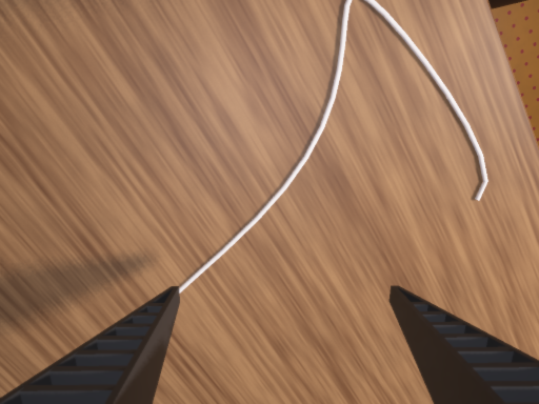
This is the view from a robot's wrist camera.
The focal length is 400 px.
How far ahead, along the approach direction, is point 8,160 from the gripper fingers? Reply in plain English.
The approach-axis offset between the TCP and point 8,160 is 91mm.
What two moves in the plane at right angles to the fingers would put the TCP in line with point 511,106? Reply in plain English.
Relative to where the gripper currently aims, point 511,106 lies 149mm to the right and 70mm up.
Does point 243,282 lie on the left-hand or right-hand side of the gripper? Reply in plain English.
With the gripper as reference, point 243,282 sits to the left.
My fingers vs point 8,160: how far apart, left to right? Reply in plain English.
The lateral offset of point 8,160 from the gripper fingertips is 162mm to the left.
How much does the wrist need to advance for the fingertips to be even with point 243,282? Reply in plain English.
The along-axis distance from the fingertips to point 243,282 works out to 100mm.
